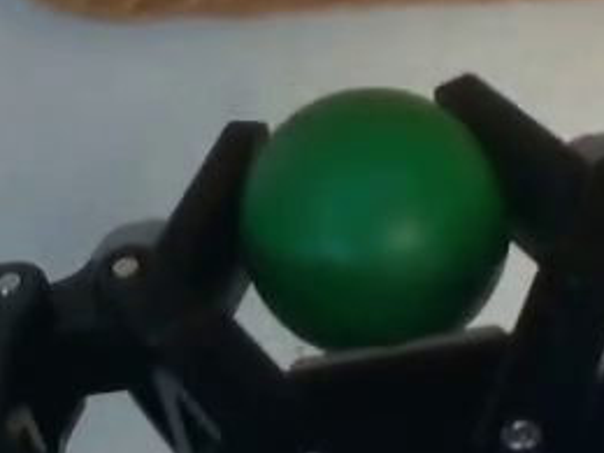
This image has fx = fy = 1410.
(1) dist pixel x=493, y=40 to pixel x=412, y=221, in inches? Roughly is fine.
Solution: 9 inches or so.
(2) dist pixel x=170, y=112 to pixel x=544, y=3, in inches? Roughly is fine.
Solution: 4 inches or so.
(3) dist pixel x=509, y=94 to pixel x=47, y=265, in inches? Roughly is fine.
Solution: 6 inches or so.
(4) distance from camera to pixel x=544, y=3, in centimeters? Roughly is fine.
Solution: Close to 40 centimeters.
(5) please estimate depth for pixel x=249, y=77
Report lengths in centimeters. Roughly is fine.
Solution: Roughly 41 centimeters.
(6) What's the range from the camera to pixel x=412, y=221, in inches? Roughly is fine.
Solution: Pixel x=412, y=221 sits about 7 inches away.
